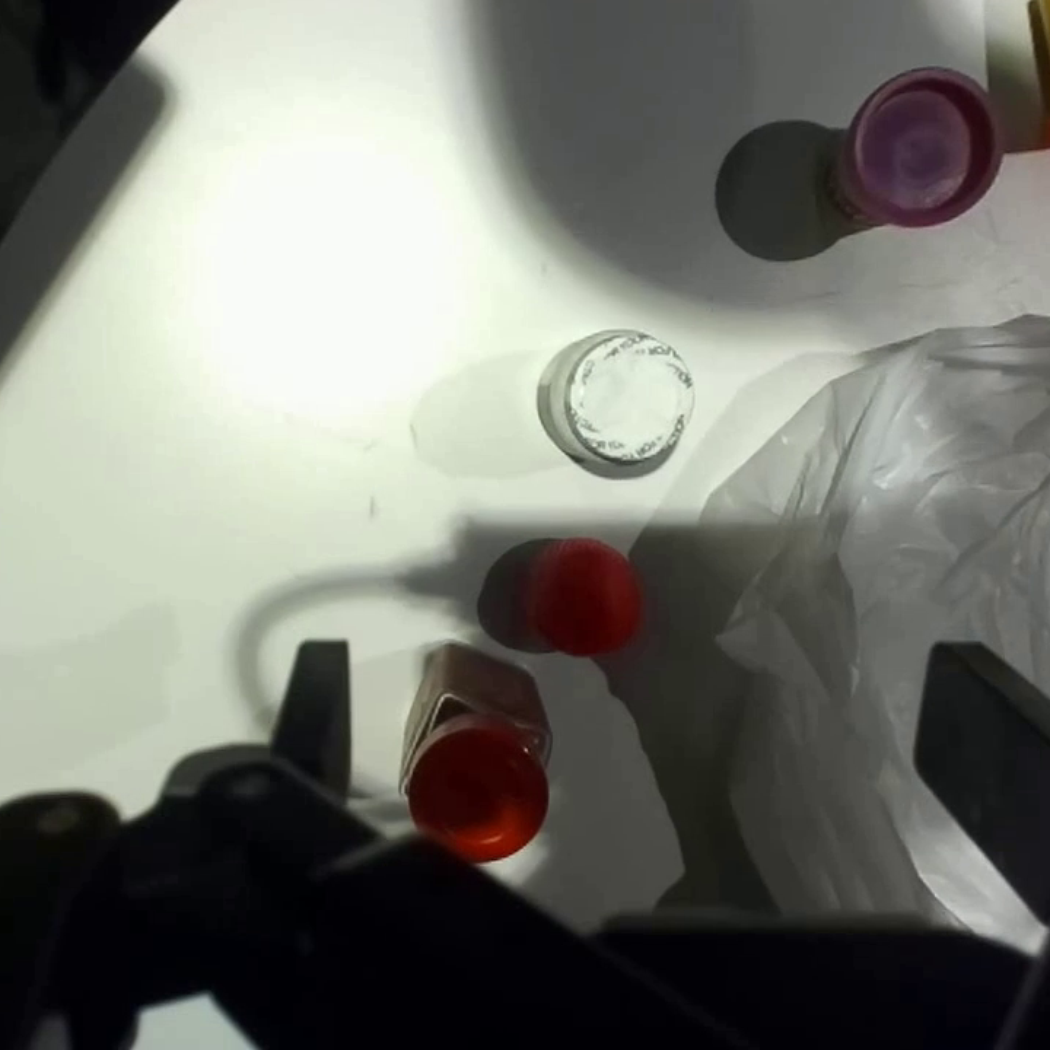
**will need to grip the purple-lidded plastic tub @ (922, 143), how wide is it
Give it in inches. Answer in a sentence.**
The true width of the purple-lidded plastic tub @ (922, 143) is 2.0 inches.

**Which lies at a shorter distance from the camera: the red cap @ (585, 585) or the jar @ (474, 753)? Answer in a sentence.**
The nearer to the camera, of the red cap @ (585, 585) and the jar @ (474, 753), is the jar.

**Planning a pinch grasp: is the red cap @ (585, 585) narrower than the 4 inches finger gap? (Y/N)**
Y

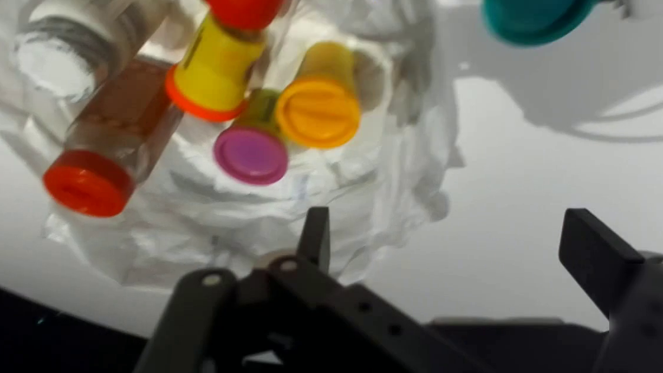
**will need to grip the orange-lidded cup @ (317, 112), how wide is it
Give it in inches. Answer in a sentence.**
The true width of the orange-lidded cup @ (317, 112) is 1.8 inches.

